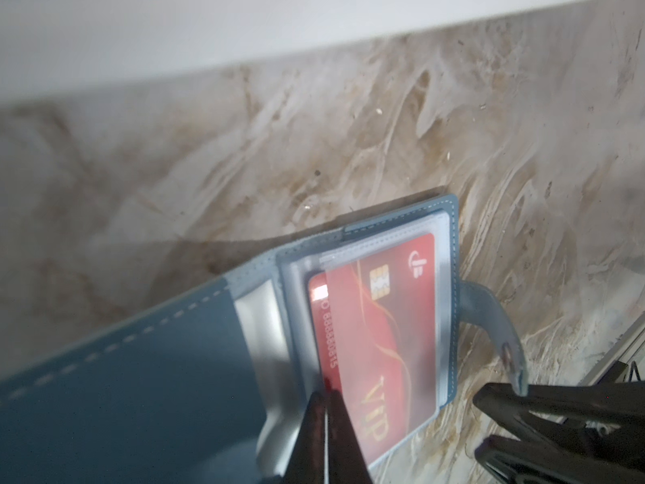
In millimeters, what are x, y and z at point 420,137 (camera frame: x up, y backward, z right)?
(37, -105, 38)

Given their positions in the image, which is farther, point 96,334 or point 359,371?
point 359,371

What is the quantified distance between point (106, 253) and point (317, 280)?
0.174 ft

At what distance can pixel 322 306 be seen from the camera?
0.09 metres

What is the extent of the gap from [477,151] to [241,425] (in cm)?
13.5

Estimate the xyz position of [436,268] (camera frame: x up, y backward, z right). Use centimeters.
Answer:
(-1.1, -11.2, 4.7)

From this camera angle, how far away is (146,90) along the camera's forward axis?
63 millimetres

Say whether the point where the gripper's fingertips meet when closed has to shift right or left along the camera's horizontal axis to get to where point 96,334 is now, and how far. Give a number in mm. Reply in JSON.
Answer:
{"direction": "left", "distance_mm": 55}

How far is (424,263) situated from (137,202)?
0.314 ft

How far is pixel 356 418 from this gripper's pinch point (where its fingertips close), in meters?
0.02

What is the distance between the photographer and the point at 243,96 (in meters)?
0.07

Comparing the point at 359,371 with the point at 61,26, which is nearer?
the point at 61,26

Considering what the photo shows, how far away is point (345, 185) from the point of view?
92 mm

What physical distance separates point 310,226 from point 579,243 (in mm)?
226

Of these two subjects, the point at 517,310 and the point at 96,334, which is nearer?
the point at 96,334

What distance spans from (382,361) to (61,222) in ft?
0.33

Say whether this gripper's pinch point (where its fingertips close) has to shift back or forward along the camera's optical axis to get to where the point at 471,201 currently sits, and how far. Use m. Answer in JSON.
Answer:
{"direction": "forward", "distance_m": 0.036}

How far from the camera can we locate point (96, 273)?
0.208ft

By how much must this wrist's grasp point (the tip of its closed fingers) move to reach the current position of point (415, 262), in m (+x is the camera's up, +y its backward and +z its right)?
(0.047, -0.013, 0.036)

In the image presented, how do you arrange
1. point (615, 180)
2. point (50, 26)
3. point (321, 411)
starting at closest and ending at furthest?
1. point (50, 26)
2. point (321, 411)
3. point (615, 180)

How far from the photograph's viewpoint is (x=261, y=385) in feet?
0.26

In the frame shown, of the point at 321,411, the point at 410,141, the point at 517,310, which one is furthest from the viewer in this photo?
the point at 517,310

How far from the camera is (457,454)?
16.7cm

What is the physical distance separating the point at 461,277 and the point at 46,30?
0.15 meters

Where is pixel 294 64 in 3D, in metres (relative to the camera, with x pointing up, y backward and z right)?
(0.046, -0.078, -0.008)

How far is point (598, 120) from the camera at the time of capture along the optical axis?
0.18 metres

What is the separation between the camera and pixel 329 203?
9.1 centimetres
